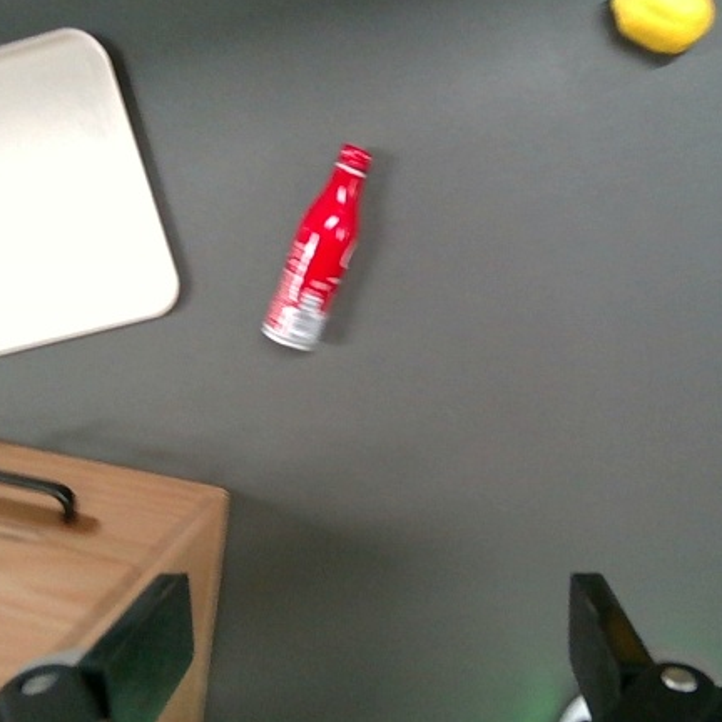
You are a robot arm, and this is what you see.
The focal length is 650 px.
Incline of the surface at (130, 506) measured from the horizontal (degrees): 89
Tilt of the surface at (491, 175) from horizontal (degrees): 0
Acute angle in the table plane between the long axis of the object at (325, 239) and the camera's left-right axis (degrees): 67
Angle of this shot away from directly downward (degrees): 14
